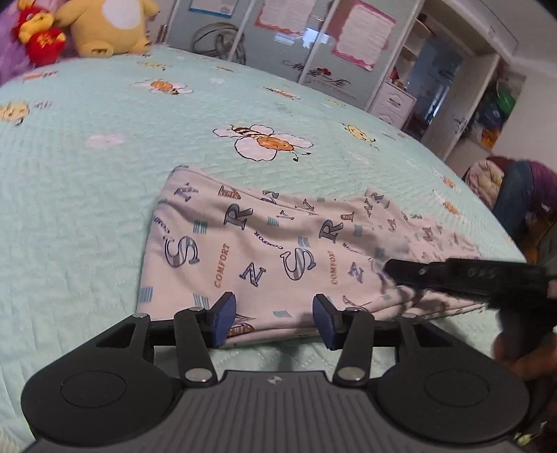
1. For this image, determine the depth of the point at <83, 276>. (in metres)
~0.128 m.
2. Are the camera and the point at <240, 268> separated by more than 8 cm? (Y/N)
Y.
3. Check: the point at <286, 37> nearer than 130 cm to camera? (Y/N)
N.
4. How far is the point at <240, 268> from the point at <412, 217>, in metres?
~0.295 m.
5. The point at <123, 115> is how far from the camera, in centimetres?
~30.8 cm.
